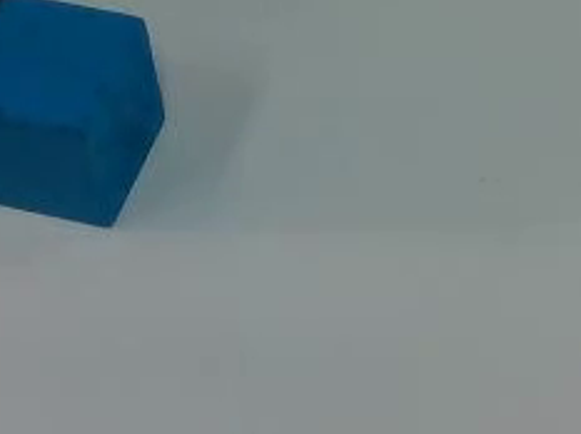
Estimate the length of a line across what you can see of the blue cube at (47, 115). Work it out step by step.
True size ≈ 6.7 cm
Opposite edges: (27, 211), (72, 4)
Apparent size = √((72 - 27)² + (211 - 4)²) = 212 px
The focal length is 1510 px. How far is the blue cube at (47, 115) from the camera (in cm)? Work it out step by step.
Depth = focal length · true size / apparent size = 1510 · 6.7 / 212 = 47.7 cm
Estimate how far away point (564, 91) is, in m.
0.509
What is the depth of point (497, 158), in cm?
49.1
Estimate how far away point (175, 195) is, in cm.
48.7
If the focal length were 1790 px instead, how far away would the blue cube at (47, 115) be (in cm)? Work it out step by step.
Depth = focal length · true size / apparent size = 1790 · 6.7 / 212 = 56.6 cm
